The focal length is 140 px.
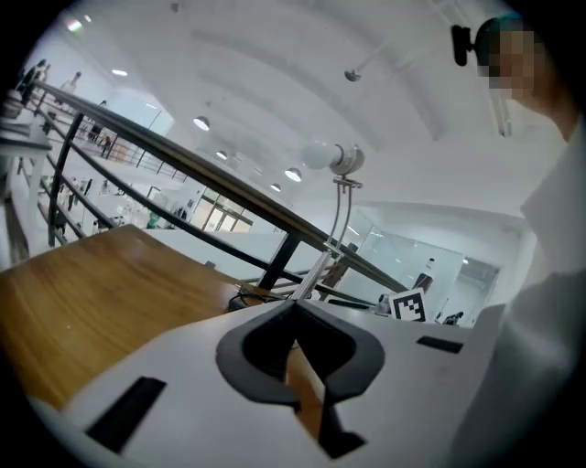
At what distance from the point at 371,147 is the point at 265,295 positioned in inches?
150.30

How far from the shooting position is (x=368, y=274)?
717 mm

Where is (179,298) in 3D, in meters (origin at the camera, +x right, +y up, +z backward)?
(-0.230, -0.130, -0.217)

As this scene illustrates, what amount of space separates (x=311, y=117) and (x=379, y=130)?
1.629m

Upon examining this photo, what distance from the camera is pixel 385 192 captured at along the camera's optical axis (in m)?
2.255

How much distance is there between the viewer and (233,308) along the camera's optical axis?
0.279 metres

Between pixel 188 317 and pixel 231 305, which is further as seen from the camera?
pixel 231 305

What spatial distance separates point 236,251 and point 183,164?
361mm

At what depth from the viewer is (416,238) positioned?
3119 mm

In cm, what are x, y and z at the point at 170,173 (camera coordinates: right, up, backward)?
(-497.8, 249.2, -426.6)

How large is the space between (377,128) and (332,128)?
3.540ft

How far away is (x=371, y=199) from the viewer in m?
2.493

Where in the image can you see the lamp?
(334, 161)

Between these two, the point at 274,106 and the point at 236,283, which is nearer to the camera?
the point at 236,283

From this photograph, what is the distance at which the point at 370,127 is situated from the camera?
2295 millimetres

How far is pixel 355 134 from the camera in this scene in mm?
2678

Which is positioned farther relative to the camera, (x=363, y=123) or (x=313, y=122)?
(x=313, y=122)

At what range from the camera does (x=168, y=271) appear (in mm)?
260
